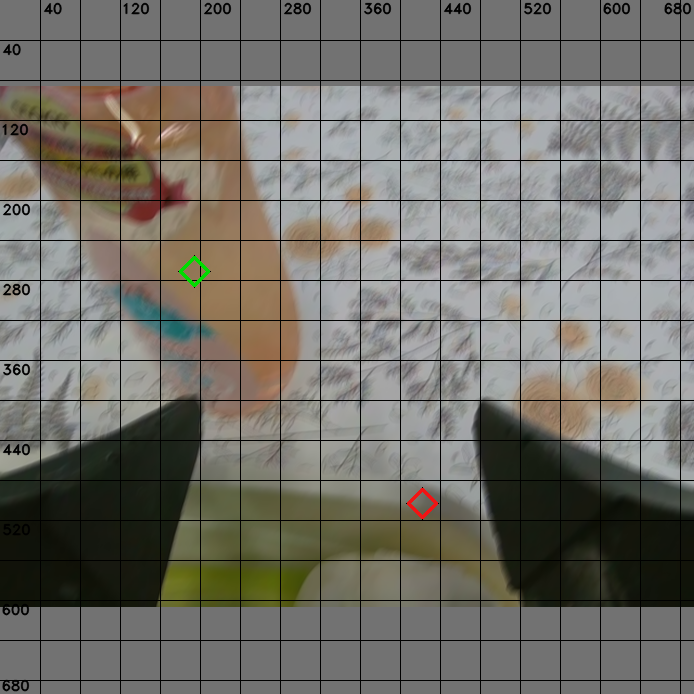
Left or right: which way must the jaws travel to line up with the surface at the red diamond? right
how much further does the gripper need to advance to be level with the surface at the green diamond around 3.5 cm
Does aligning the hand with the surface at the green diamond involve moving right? no
